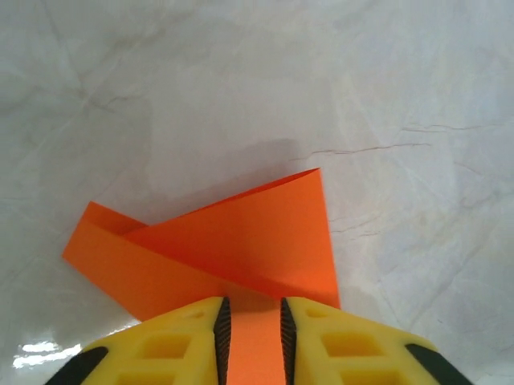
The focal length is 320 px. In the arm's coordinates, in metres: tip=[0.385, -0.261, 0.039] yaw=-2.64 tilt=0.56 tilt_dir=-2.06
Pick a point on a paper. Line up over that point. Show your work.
Paper: at (254, 248)
Spot straight below the gripper: (241, 299)
Offset right in the picture ≈ 0.005 m
Offset up in the picture ≈ 0.015 m
Picture right, in the arm's axes = (cos(yaw), sin(yaw)) = (cos(-2.64), sin(-2.64)) = (-0.877, -0.481)
Picture up, in the arm's axes = (-sin(yaw), cos(yaw)) = (0.481, -0.877)
Move = offset right × picture right + offset up × picture up = 0.005 × (-0.877, -0.481) + 0.015 × (0.481, -0.877) = (0.003, -0.016) m
Target = tip + move = (0.385, -0.261) + (0.003, -0.016) = (0.388, -0.277) m
Distance to move = √(0.003² + (-0.016)²) = 0.016 m
Lined up already (within 0.02 m)? 0.016 < 0.02, so yes
